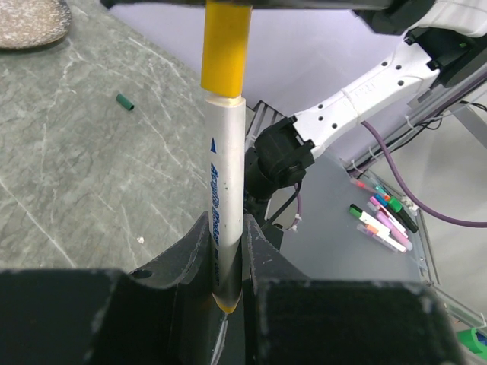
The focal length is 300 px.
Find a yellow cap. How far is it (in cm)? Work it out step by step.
Pixel: (227, 20)
Edges: (203, 47), (246, 51)
Size in the image = √((246 − 203)² + (51 − 47)²) = 43 px
True size ≈ 1.1 cm
Distance = focal length × true size / size in the image = 300 × 1.1 / 43 = 7.7 cm
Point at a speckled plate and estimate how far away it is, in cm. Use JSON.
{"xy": [31, 23], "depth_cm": 48.1}
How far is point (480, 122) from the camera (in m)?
0.64
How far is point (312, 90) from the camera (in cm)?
69.9
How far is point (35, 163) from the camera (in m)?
0.37
